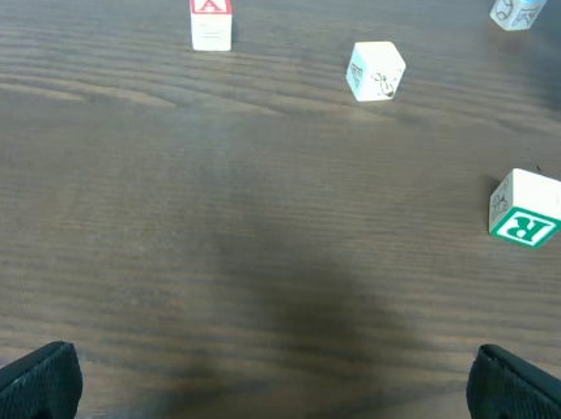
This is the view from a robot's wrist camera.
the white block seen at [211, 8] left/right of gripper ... Left
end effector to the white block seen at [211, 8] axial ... 27.7 centimetres
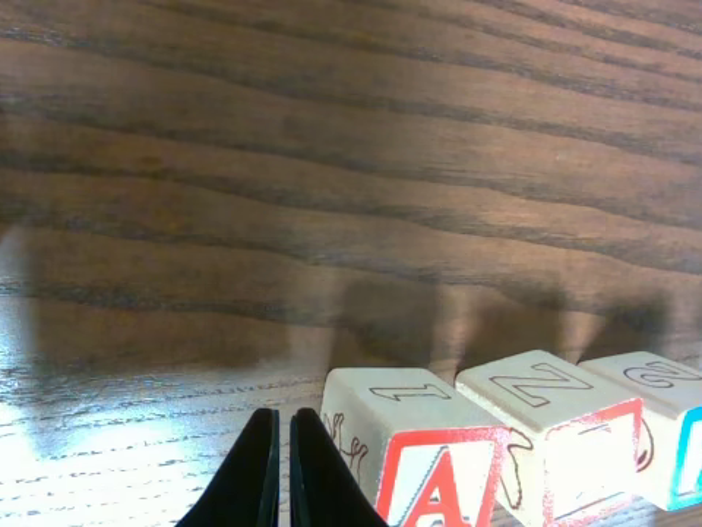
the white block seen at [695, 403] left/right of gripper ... Right
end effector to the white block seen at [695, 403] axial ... 2.0 centimetres
